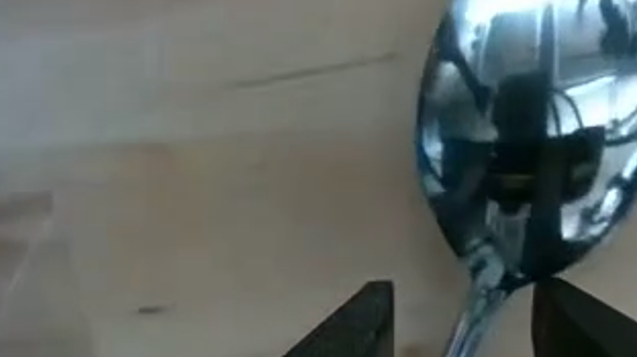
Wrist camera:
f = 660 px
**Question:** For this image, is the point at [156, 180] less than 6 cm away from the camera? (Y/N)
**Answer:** N

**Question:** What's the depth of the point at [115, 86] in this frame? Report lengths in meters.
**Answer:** 0.11 m

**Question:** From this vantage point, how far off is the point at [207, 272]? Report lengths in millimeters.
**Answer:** 126 mm

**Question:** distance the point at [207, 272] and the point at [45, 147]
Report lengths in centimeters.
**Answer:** 3 cm

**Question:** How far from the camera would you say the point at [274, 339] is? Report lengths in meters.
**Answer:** 0.13 m

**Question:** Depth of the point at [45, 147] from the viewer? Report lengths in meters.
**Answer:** 0.12 m

